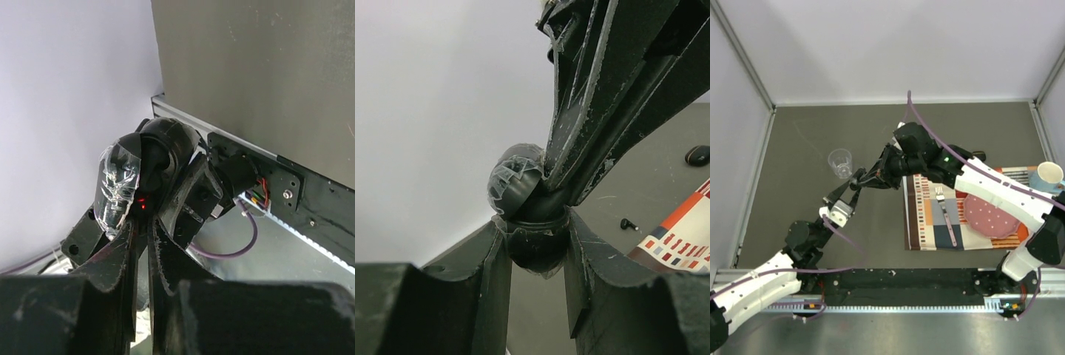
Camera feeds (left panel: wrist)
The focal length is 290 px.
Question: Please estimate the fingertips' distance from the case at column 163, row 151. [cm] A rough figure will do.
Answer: 4

